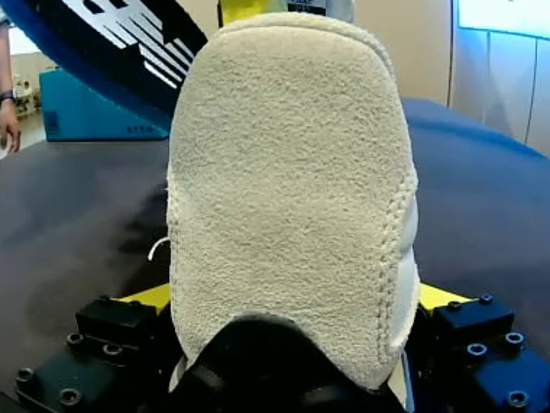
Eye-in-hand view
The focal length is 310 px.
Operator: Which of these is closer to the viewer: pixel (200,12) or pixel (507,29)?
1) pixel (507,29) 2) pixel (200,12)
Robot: 1
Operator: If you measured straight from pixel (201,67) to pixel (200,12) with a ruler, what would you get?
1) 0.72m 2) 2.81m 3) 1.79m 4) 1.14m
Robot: 2
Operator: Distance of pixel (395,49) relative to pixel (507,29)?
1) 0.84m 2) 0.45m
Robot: 1
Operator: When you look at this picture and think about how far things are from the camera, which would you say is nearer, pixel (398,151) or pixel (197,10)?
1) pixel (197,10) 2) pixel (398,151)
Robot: 2
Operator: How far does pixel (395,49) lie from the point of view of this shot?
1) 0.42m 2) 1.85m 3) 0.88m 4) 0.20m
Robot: 2
